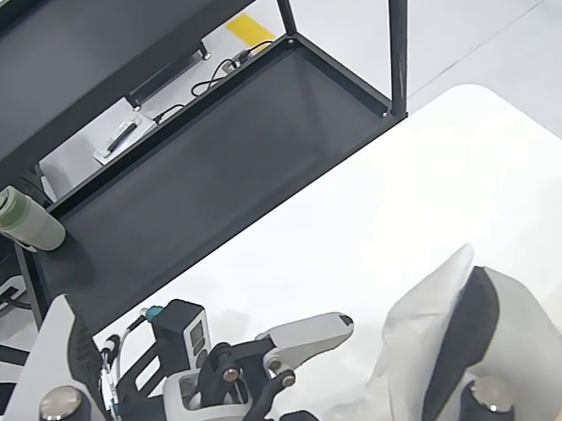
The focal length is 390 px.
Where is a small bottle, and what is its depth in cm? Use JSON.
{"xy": [22, 218], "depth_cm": 67.9}
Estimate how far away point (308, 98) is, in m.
0.78
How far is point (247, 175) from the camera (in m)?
0.73
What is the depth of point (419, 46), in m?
1.26
